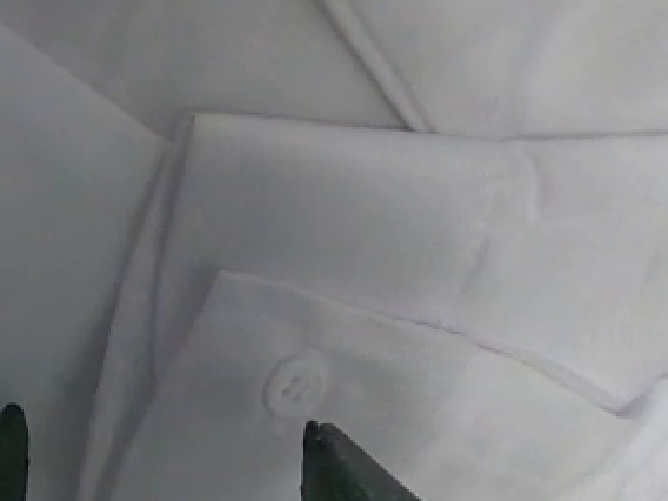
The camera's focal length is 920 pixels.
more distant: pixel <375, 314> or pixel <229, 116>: pixel <375, 314>
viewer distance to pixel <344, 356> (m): 0.162
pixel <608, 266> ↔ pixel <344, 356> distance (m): 0.056
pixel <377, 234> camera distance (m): 0.157
